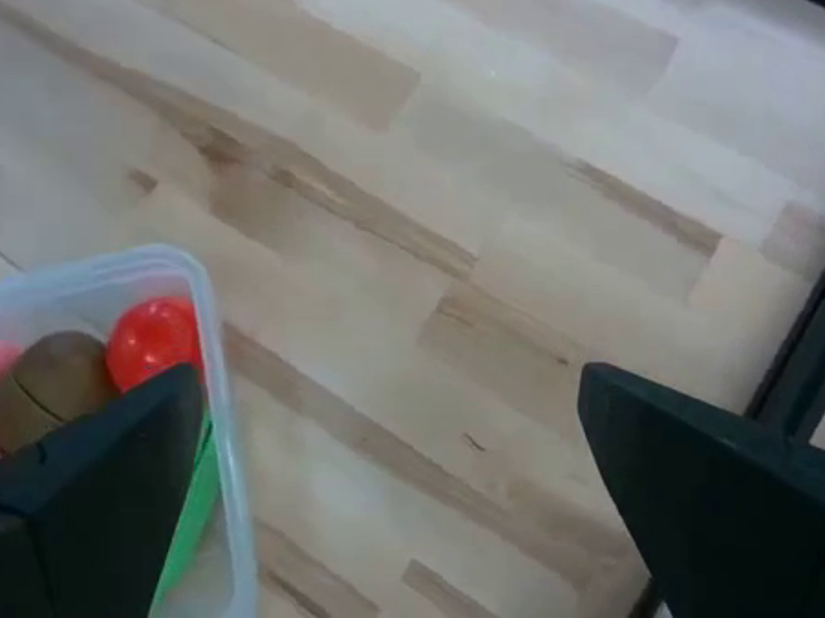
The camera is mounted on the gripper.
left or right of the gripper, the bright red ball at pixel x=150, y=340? I'd say left.
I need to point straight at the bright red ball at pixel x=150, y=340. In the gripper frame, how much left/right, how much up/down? Shift 4.2 in to the left and 2.5 in down.
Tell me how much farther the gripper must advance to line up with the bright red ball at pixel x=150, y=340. 6.1 in ahead.
